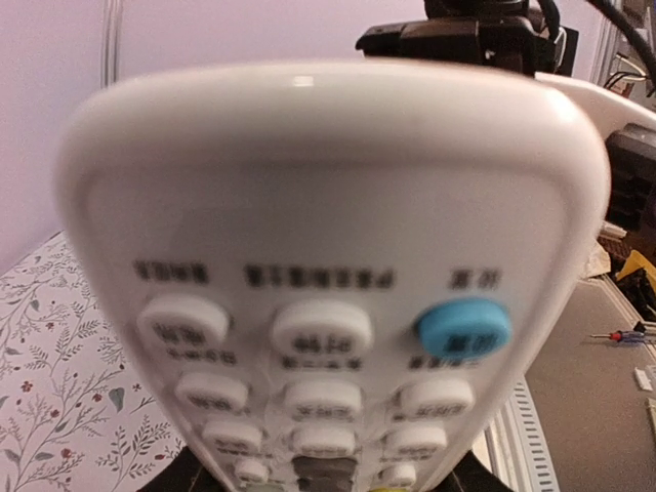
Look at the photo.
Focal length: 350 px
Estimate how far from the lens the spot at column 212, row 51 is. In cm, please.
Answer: 60.0
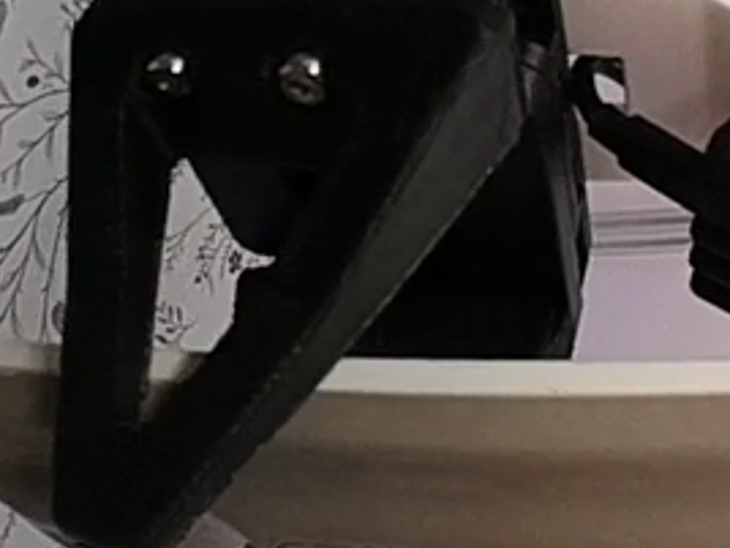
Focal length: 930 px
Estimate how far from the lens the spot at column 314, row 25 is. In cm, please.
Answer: 11.6
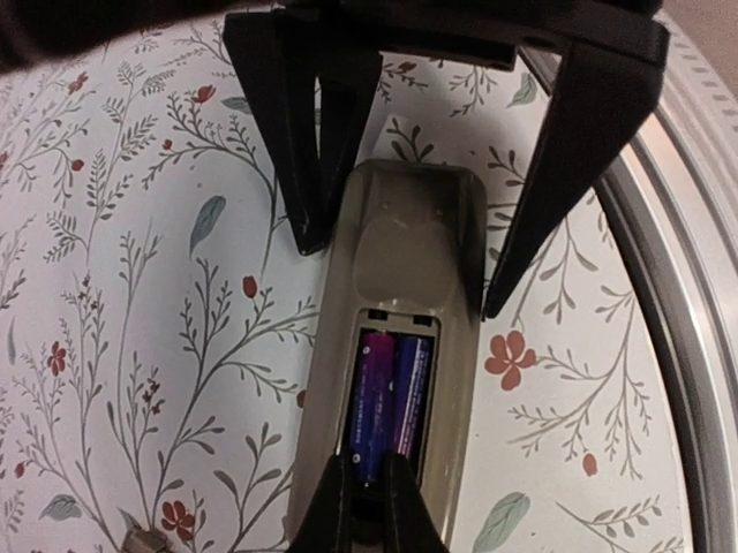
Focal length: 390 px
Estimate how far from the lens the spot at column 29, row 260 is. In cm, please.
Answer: 15.1
